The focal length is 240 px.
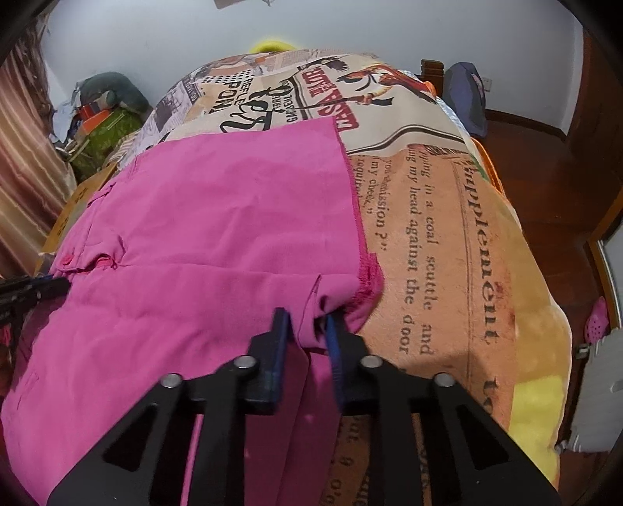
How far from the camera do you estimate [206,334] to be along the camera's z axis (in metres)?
0.112

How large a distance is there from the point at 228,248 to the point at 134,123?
179.1cm

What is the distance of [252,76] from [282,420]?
1.886ft

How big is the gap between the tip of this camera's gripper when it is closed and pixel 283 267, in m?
0.034

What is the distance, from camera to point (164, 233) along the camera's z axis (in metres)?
0.156

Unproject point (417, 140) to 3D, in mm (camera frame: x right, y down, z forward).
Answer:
(98, -102, 174)

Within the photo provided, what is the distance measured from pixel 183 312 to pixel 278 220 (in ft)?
0.265

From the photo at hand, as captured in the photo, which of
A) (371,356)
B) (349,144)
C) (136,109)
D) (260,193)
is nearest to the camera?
(371,356)

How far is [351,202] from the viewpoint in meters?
0.157

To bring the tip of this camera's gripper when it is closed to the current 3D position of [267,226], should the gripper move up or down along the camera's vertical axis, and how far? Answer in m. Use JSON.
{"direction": "up", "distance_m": 0.057}

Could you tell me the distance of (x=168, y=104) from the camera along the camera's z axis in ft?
1.469

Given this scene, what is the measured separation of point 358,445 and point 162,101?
757mm

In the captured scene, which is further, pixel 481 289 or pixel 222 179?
pixel 222 179

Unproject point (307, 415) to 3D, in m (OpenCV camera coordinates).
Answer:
(0.001, 0.072, 0.093)

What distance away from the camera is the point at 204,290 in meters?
0.118

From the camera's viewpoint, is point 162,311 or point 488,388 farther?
point 162,311

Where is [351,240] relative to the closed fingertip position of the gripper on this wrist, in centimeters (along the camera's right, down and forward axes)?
(2.6, -4.7, 1.0)

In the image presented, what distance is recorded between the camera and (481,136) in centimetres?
84.2

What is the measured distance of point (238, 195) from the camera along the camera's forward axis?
0.170 m

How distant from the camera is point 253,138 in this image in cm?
22.2

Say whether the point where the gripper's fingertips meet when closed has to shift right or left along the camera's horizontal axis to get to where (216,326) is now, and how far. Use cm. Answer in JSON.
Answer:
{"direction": "left", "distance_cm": 4.5}

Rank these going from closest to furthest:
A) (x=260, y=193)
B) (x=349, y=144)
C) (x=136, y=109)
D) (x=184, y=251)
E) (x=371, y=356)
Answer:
(x=371, y=356), (x=184, y=251), (x=260, y=193), (x=349, y=144), (x=136, y=109)

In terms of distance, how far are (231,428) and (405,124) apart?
25.1 centimetres

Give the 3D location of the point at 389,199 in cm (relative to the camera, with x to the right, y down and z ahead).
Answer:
(5.9, -4.1, 15.6)

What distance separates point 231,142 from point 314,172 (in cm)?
10.6

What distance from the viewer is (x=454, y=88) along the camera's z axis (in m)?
0.817

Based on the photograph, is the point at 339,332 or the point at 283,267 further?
the point at 283,267
